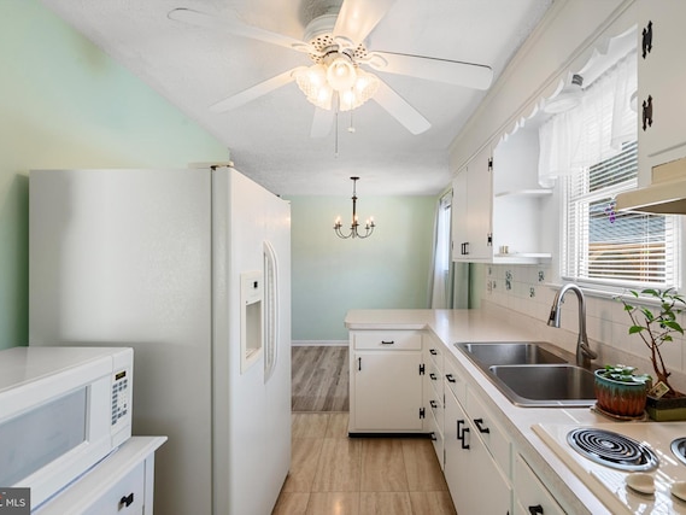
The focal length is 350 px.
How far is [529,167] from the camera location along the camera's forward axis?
2.25 m

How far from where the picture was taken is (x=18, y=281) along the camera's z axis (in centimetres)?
128

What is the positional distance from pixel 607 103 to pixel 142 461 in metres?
2.27

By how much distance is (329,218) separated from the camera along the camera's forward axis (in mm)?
5672

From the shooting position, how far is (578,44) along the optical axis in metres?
1.30

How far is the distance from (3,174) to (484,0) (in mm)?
1898

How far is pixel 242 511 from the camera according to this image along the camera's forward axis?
1.38 m

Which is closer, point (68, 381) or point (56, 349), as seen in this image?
point (68, 381)

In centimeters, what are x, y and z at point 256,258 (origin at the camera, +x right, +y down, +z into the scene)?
(-39, 1, 157)

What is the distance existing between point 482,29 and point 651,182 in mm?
1030

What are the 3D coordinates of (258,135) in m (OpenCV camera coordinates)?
(-0.69, -0.99, 2.84)

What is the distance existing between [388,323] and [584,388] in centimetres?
128

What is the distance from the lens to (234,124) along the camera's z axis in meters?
2.62

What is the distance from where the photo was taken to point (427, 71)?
1.34m

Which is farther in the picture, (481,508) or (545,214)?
(545,214)

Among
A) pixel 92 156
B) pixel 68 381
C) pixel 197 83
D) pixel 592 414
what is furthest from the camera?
pixel 197 83

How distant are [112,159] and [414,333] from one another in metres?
2.18

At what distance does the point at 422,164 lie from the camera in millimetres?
3769

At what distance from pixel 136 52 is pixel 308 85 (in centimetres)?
92

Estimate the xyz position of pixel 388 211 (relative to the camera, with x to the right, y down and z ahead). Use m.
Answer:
(0.74, -0.74, 5.71)

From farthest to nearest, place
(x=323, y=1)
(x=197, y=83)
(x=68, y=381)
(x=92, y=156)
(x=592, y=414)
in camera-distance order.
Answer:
(x=197, y=83), (x=92, y=156), (x=323, y=1), (x=592, y=414), (x=68, y=381)

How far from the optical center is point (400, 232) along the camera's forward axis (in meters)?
5.69

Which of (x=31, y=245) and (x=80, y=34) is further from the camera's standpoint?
(x=80, y=34)
